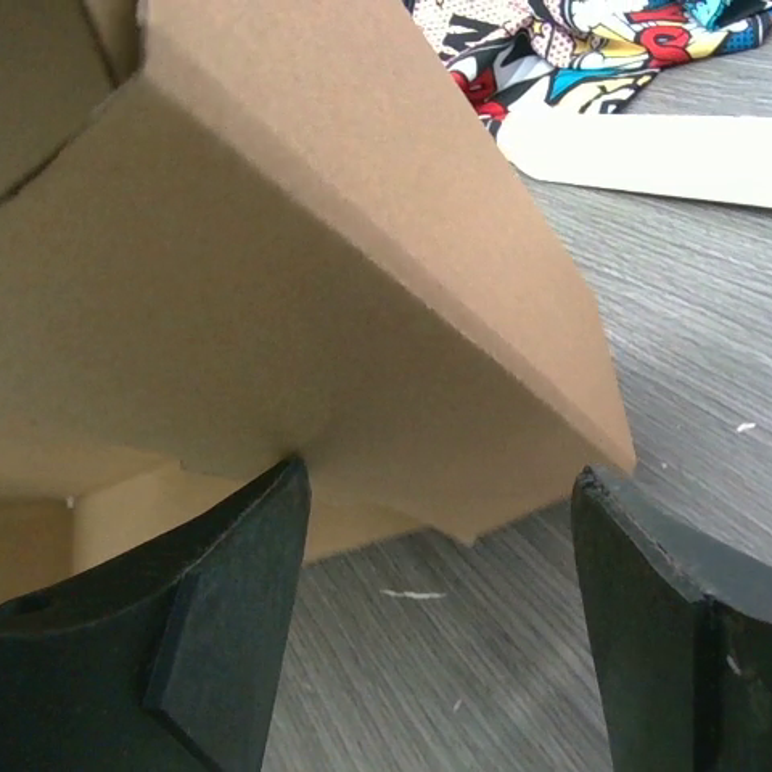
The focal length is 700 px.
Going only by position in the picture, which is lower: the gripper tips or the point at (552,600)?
the point at (552,600)
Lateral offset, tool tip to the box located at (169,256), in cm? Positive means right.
-3
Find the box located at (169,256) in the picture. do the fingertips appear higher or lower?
lower
